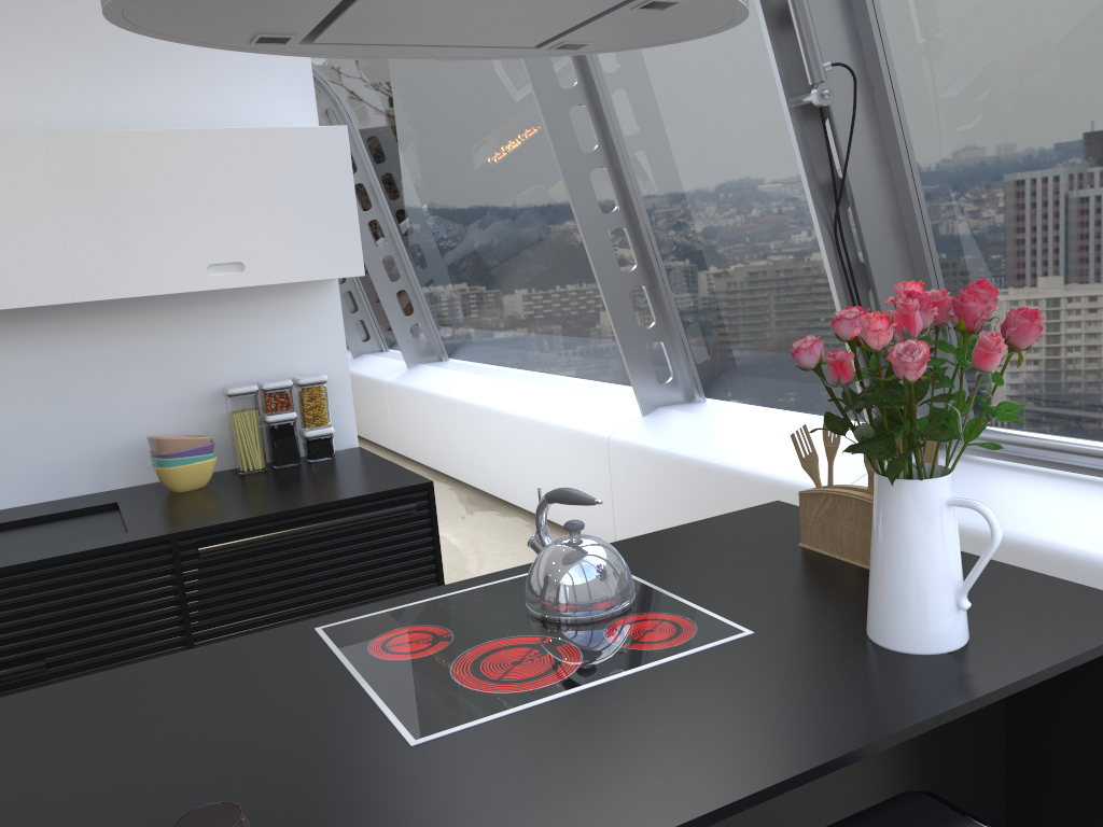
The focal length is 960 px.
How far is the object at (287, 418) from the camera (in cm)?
351.6
